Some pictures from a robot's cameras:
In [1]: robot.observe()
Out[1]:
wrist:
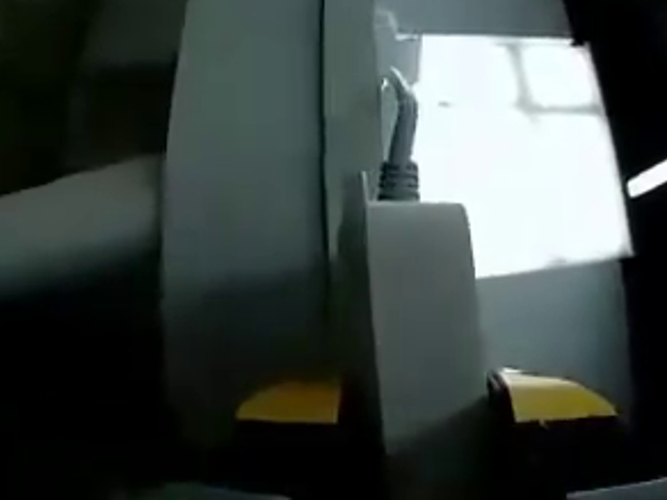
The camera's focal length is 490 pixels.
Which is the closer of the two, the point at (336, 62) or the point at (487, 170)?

The point at (336, 62)

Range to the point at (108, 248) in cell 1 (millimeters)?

Around 189 millimetres

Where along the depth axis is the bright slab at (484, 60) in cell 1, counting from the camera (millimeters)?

Around 3150 millimetres

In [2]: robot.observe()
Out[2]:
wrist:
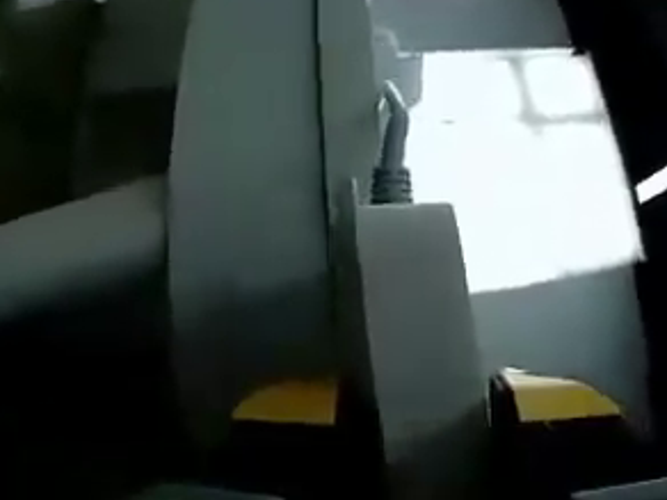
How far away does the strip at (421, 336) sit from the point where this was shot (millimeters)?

Around 113 millimetres

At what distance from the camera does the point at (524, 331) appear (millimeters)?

Around 2912 millimetres

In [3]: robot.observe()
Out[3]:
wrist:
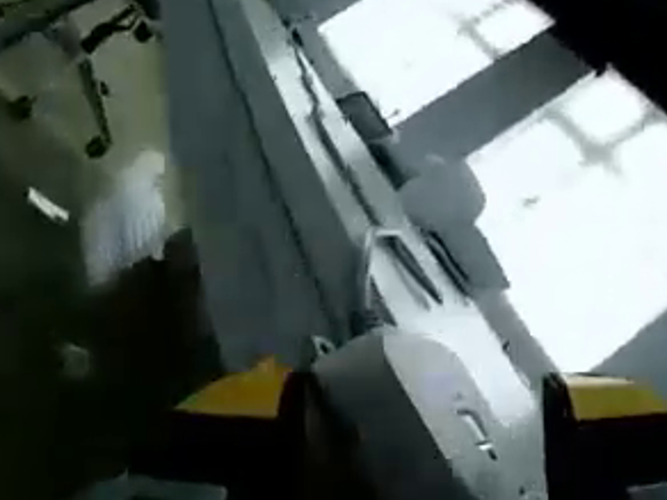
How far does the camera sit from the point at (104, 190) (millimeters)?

Around 1425 millimetres

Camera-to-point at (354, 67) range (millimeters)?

Around 4216 millimetres

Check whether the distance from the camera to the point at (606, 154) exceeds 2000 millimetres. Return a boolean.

True

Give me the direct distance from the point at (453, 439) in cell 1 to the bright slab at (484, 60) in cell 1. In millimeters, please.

Around 3519 millimetres

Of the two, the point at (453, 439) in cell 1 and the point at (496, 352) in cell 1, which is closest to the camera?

The point at (453, 439) in cell 1

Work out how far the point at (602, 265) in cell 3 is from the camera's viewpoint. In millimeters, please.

Around 2734 millimetres

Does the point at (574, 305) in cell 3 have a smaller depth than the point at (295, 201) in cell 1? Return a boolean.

False

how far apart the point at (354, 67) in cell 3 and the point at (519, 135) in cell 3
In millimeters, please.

Around 1742 millimetres

